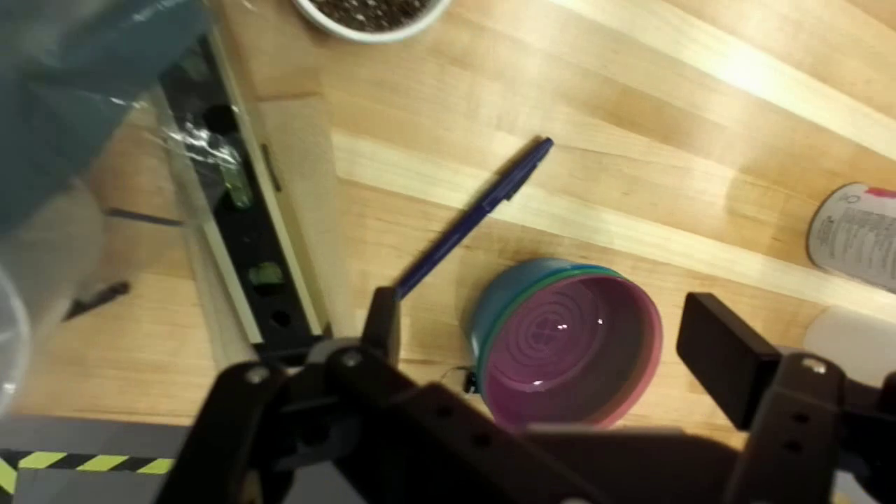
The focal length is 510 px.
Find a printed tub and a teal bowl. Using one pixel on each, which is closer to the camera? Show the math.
Printed tub: at (857, 234), depth: about 38.7 cm
Teal bowl: at (500, 297), depth: about 32.2 cm
Depths: 32.2 < 38.7
Closer: teal bowl
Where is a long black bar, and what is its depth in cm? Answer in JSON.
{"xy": [255, 241], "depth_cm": 27.5}
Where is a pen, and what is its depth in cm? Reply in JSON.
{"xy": [476, 216], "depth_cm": 32.9}
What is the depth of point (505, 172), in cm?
32.9
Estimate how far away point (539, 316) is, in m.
0.35
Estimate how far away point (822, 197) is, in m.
0.41
